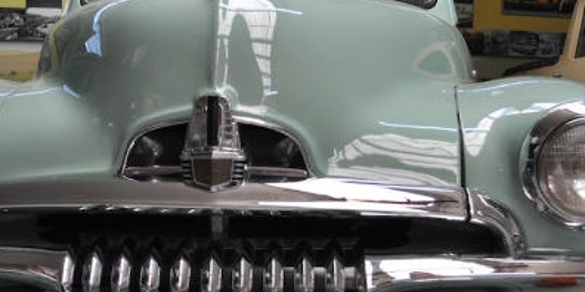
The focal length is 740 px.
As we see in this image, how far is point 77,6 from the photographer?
2311 millimetres

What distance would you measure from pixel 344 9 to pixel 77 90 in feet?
1.98

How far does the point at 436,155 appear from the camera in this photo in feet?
4.34

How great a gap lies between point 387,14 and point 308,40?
0.28m

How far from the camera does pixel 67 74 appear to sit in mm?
1593

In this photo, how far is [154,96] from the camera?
141 centimetres

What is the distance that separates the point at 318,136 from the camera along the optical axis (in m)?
1.37

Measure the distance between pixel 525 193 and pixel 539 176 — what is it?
42mm

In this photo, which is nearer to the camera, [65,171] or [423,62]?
[65,171]

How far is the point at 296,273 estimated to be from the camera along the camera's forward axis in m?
1.19

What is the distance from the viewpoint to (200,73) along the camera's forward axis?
55.5 inches

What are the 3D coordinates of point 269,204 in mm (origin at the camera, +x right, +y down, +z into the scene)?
(-37, 94, 1191)

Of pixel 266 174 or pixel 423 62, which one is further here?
pixel 423 62

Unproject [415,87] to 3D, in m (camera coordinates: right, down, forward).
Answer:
(0.25, -0.12, 1.56)

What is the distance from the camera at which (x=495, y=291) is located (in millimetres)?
1337

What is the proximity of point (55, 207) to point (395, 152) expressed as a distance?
59cm

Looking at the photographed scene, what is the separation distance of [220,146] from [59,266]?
332 millimetres

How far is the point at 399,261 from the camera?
1.21 metres

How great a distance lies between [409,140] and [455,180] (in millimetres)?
109

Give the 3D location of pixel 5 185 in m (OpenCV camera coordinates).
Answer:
(-0.50, 0.07, 1.25)
